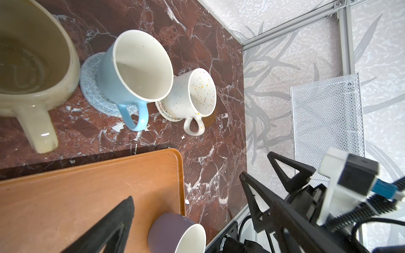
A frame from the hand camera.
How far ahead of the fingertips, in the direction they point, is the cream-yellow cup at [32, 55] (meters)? The fingertips would come level with the cream-yellow cup at [32, 55] after a forward move of 0.133 meters.
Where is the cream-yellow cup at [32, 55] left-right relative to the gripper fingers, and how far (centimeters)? Laterally, the cream-yellow cup at [32, 55] lies away from the gripper tips by 20.5 centimeters to the left.
